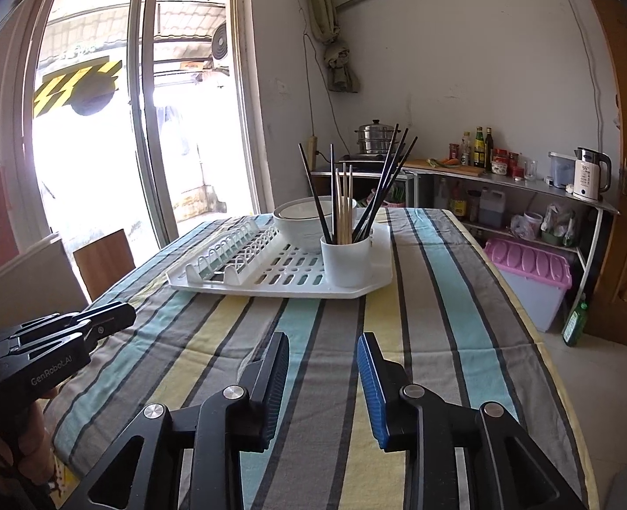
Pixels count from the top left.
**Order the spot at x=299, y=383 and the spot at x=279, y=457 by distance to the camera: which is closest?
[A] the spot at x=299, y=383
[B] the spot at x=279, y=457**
[B]

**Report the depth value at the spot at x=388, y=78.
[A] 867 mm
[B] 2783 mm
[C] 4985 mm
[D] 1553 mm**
[D]

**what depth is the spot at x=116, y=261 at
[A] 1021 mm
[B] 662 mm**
[A]

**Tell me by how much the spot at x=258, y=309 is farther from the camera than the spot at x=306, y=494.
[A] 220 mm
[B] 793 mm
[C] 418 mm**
[A]

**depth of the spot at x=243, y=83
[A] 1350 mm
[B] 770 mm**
[A]

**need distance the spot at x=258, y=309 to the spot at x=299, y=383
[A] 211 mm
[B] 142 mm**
[B]

